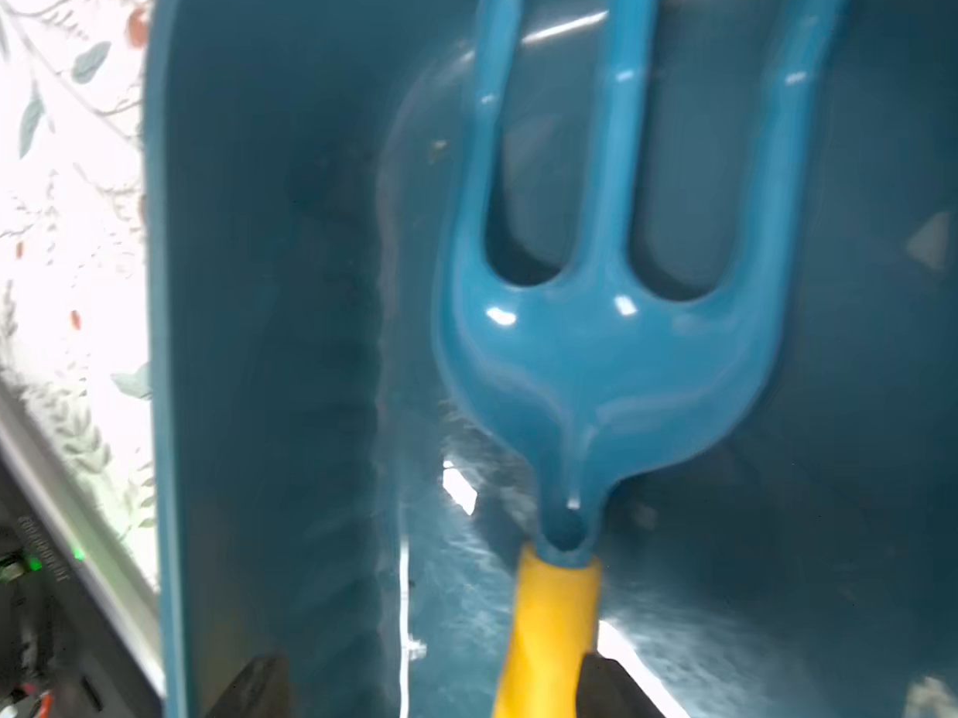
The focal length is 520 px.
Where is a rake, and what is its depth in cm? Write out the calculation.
Location: (604, 343)
Endpoints: (436, 354), (742, 419)
Size in the image = √((742 − 436)² + (419 − 354)²) = 313 px
True size ≈ 6.7 cm
Distance from the camera = focal length × true size / size in the image = 520 × 6.7 / 313 = 11.1 cm
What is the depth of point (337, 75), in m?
0.114
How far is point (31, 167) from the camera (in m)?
0.211
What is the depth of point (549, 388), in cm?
11.6
